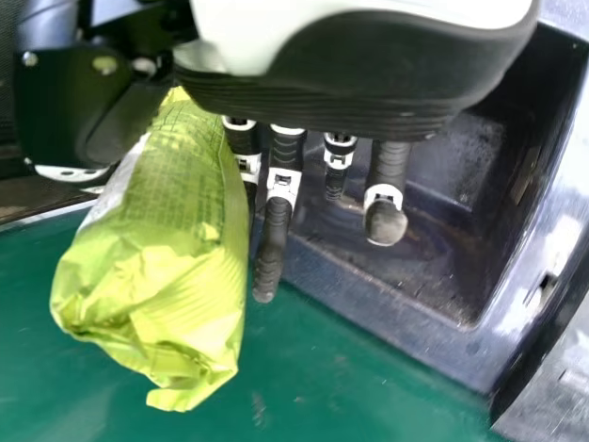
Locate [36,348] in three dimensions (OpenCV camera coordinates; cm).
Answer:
(-13.1, 6.6, 13.7)

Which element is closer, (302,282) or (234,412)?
(234,412)

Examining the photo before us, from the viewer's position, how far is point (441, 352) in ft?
0.667

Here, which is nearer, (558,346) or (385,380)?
(558,346)

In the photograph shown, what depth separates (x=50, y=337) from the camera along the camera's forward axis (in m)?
0.146

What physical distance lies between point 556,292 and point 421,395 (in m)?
0.101

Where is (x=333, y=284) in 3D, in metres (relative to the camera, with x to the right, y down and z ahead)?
(0.027, 0.044, 0.238)

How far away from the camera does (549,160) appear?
0.504 feet

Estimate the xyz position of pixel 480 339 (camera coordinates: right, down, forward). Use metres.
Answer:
(0.115, 0.076, 0.189)

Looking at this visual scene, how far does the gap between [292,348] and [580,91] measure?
224 mm

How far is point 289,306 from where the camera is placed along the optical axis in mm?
239

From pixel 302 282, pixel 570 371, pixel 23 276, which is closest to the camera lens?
pixel 570 371

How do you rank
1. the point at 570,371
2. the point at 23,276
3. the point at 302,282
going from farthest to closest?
the point at 302,282, the point at 23,276, the point at 570,371

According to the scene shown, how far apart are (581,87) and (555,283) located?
0.109 m

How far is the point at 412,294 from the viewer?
217 mm

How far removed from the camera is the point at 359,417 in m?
0.168

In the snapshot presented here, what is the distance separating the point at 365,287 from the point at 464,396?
10.0cm

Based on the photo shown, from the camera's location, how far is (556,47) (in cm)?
14.6

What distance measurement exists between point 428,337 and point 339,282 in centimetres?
7.2

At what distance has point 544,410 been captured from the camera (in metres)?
0.146

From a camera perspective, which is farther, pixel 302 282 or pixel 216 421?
pixel 302 282

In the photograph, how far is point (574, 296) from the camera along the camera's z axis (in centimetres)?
13.6

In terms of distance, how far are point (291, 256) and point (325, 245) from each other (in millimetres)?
26
